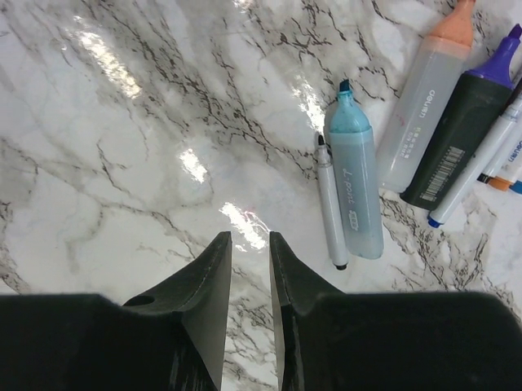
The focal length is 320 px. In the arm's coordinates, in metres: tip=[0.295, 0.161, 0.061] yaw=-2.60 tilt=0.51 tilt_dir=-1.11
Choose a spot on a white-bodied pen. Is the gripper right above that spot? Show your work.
White-bodied pen: at (336, 242)
Where the gripper would land: (249, 202)
Error right in the picture ≈ 0.053 m
Error up in the picture ≈ -0.025 m
Picture right, in the arm's axes = (cos(yaw), sin(yaw)) = (cos(-2.60), sin(-2.60)) = (-0.857, -0.516)
Picture up, in the arm's axes = (-sin(yaw), cos(yaw)) = (0.516, -0.857)
Move = error right * picture right + error up * picture up = 0.053 * (-0.857, -0.516) + (-0.025) * (0.516, -0.857) = (-0.058, -0.006) m
Target = tip + move = (0.295, 0.161) + (-0.058, -0.006) = (0.237, 0.155) m
Distance to move = sqrt((-0.058)^2 + (-0.006)^2) = 0.058 m
Lined up (within 0.02 m)? 0.058 >= 0.02, so no
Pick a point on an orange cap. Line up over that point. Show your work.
Orange cap: at (455, 28)
Where the gripper would land: (249, 202)
Error right in the picture ≈ 0.100 m
Error up in the picture ≈ 0.092 m
Picture right, in the arm's axes = (cos(yaw), sin(yaw)) = (cos(-2.60), sin(-2.60)) = (-0.857, -0.516)
Picture up, in the arm's axes = (-sin(yaw), cos(yaw)) = (0.516, -0.857)
Move = error right * picture right + error up * picture up = 0.100 * (-0.857, -0.516) + 0.092 * (0.516, -0.857) = (-0.038, -0.130) m
Target = tip + move = (0.295, 0.161) + (-0.038, -0.130) = (0.257, 0.031) m
Distance to move = sqrt((-0.038)^2 + (-0.130)^2) = 0.135 m
Lined up before moving (within 0.02 m)? 0.135 >= 0.02, so no
